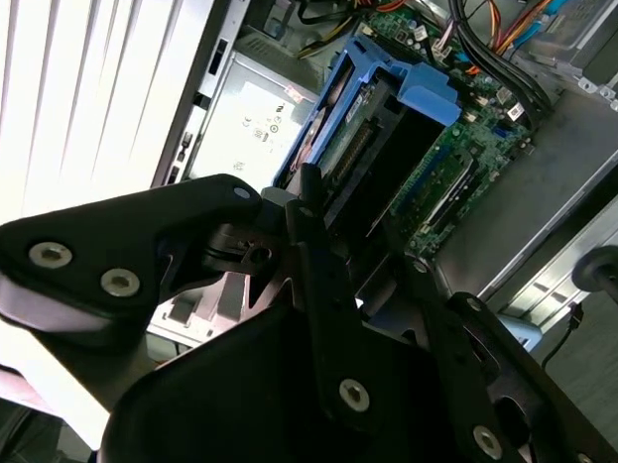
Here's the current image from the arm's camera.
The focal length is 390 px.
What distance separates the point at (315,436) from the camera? Somewhere near 6.2 centimeters.
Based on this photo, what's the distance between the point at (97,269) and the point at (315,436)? approx 4.7 centimeters
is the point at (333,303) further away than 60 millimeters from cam Yes.
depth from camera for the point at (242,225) Maybe 11.0 centimeters.
